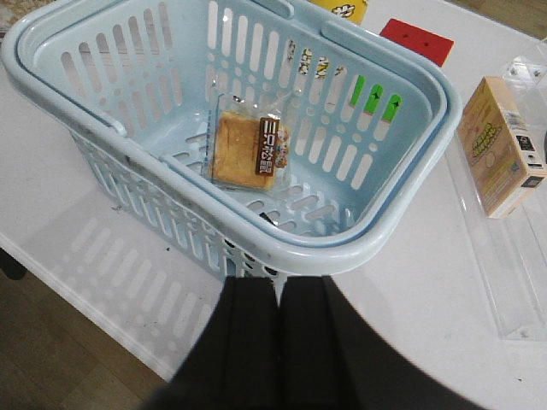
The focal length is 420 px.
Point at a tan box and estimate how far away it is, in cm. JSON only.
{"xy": [508, 166], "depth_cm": 46.0}
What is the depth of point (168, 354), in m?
0.375
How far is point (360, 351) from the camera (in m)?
0.081
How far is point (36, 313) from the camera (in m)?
1.137
